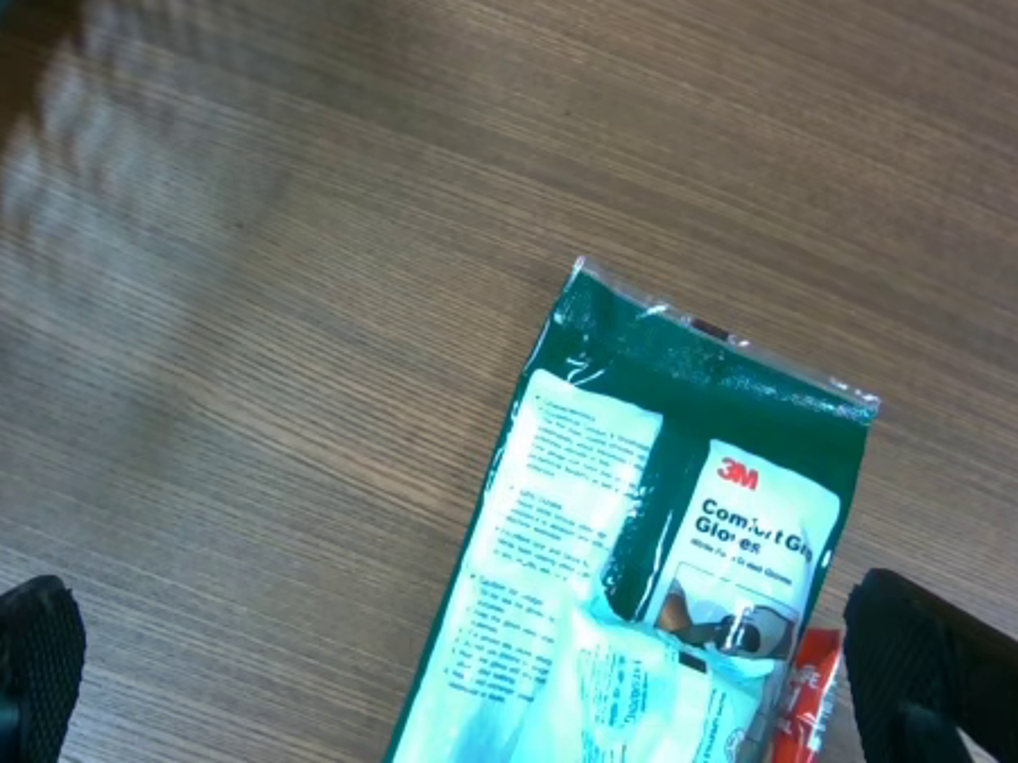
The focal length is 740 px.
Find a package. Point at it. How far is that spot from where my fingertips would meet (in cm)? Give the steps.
Where the fingertips would meet: at (459, 618), depth ≈ 9.5 cm
Package: at (661, 510), depth ≈ 26.7 cm
Forward = object depth - fingertip depth = 26.7 - 9.5 = 17.2 cm
Right of the fingertips ≈ 7.2 cm
Down from the fingertips ≈ 2.2 cm
Straight-line distance = √(forward² + right² + down²) = √(17.2² + 7.2² + 2.2²) = 18.8 cm
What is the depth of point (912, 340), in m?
0.303
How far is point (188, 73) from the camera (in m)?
0.297
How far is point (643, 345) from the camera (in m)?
0.281
